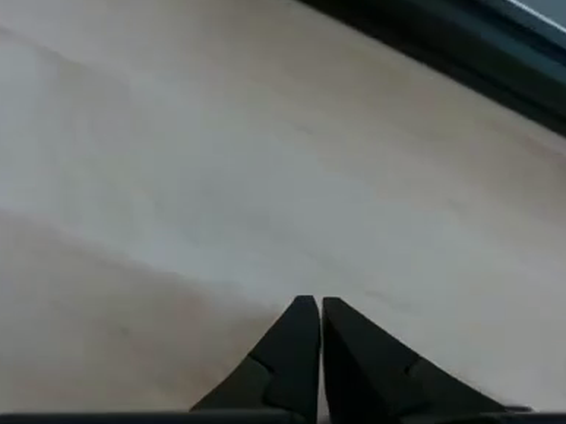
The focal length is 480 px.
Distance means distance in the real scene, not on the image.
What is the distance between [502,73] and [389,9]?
0.044m

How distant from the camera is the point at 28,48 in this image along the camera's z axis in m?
0.122

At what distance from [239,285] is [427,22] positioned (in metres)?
0.101

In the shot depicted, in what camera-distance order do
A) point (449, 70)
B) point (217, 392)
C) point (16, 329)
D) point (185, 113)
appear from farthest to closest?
point (449, 70) > point (185, 113) > point (16, 329) > point (217, 392)

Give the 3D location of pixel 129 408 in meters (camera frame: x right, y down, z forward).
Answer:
(-0.036, 0.046, 0.109)

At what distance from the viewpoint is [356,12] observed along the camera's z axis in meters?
0.154

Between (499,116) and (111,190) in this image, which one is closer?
(111,190)

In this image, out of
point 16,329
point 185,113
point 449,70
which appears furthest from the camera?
point 449,70

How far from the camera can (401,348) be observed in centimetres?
7.7

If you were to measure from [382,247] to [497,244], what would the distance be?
40mm

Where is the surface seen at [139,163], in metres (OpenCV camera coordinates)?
(-0.037, -0.013, 0.123)

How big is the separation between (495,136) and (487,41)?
0.030m

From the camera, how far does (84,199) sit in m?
0.117

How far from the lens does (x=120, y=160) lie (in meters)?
0.122

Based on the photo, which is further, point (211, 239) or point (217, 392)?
point (211, 239)

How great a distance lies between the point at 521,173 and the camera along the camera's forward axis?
0.158 m

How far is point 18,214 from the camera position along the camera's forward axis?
4.41 inches

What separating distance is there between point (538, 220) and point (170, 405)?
0.127m

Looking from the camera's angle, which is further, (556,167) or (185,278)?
(556,167)

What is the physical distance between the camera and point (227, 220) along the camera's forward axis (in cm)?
12.6

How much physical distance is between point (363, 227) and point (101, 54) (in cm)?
8.6

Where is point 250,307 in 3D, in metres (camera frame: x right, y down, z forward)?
(-0.008, 0.025, 0.122)

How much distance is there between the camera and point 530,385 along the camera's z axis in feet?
0.460
